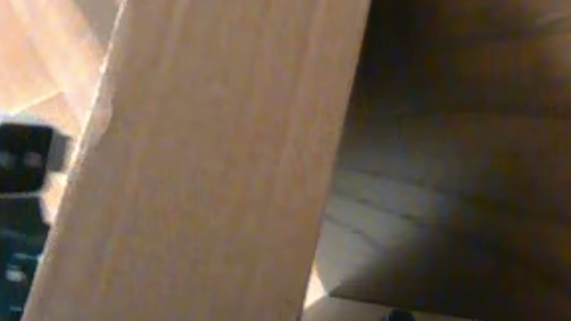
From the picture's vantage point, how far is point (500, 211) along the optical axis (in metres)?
0.140

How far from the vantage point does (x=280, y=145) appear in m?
0.103

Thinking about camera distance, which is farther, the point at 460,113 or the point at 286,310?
the point at 460,113

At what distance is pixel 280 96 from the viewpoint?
10.3 cm

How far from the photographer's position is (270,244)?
0.102 meters

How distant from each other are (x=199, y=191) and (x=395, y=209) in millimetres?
99

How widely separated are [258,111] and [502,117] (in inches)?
2.00

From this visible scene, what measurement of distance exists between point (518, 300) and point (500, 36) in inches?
2.83

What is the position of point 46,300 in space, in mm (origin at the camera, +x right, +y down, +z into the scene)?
(-32, 19, 91)

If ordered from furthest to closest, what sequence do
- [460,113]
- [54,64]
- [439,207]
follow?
[54,64] → [439,207] → [460,113]

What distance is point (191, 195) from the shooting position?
3.83 inches

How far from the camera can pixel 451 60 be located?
12.7 centimetres

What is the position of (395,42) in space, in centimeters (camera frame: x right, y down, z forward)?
(2.5, -2.6, 14.1)

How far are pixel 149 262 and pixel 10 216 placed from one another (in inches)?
11.86

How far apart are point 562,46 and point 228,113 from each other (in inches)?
2.14

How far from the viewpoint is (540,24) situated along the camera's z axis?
0.334 feet

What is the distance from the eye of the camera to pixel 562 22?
0.098 m

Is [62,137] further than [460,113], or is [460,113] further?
[62,137]

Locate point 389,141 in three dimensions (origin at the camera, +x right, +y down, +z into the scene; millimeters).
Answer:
(28, -5, 168)

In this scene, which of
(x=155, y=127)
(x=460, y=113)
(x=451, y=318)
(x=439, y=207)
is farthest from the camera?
(x=451, y=318)

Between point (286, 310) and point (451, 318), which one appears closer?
point (286, 310)

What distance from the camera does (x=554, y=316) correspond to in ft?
0.466

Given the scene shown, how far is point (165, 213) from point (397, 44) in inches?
2.73
